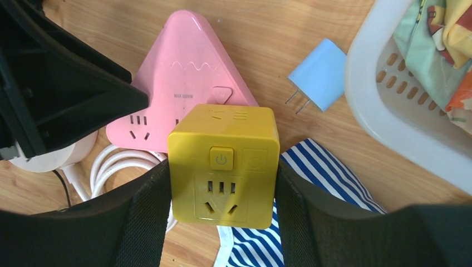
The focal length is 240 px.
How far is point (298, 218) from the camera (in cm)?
8.9
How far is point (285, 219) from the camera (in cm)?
11.1
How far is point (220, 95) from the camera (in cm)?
18.5
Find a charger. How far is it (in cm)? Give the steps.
Pixel: (223, 143)
Endpoints: (168, 160), (276, 169)
Apparent size = sqrt((276 - 168)**2 + (169 - 160)**2) = 108 px
Actual size ~ 5.6 cm
Distance = focal length * actual size / apparent size = 240 * 5.6 / 108 = 12.4 cm
